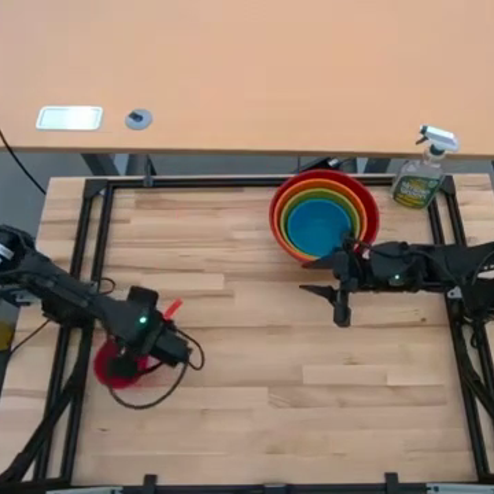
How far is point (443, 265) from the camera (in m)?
0.728
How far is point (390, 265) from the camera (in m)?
0.686
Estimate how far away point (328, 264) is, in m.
0.838
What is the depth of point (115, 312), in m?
0.714
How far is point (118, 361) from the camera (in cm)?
87.0
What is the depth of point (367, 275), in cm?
77.1
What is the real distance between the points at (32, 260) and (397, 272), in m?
0.557
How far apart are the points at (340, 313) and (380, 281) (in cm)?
9.0
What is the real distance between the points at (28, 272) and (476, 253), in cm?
70.7
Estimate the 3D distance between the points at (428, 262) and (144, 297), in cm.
56.0
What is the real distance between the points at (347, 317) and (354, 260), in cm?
10.5
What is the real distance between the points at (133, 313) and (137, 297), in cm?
18.6
